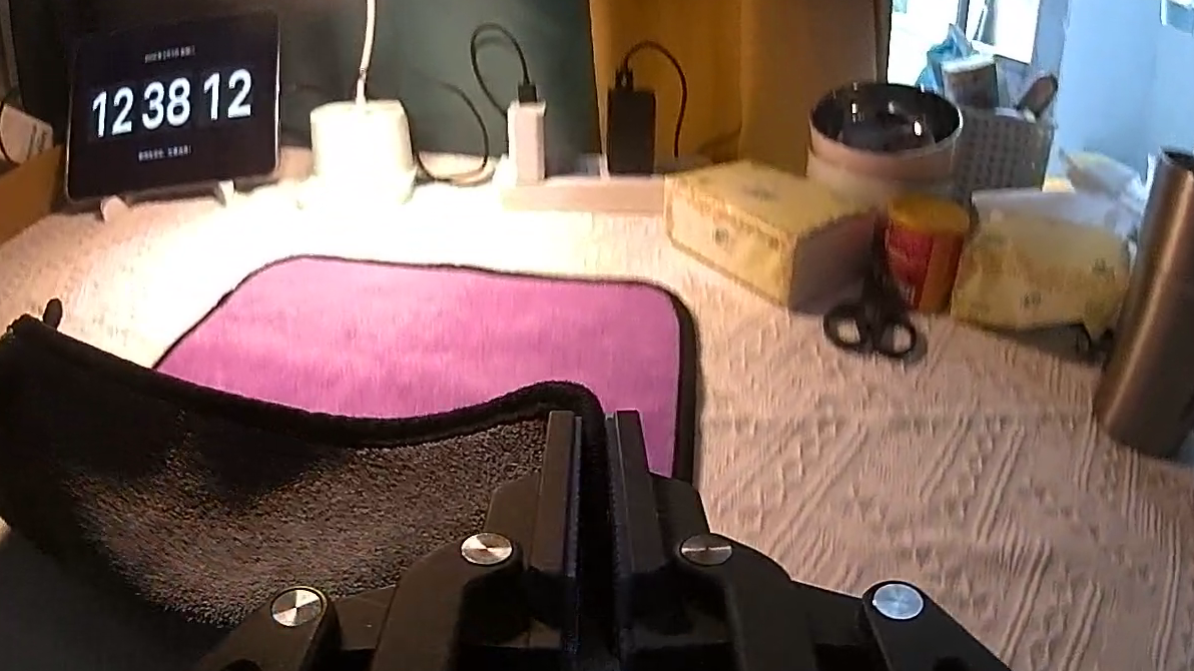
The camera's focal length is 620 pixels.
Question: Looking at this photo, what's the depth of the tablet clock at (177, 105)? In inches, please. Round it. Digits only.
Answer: 20

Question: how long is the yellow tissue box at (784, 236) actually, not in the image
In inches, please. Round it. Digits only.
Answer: 6

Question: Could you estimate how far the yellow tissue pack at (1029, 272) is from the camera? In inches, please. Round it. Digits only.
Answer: 12

